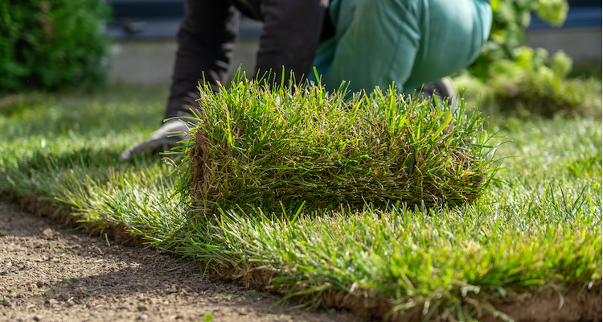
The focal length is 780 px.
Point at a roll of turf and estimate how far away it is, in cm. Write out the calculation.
Pixel: (333, 150)
Edges: (186, 148), (490, 153)
Apparent size = √((490 − 186)² + (153 − 148)²) = 304 px
Actual size ≈ 40.0 cm
Depth = focal length × actual size ÷ apparent size = 780 × 40.0 ÷ 304 = 102.6 cm
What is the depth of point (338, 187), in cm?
102.9
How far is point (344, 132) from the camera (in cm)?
101.7
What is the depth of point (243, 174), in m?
0.987
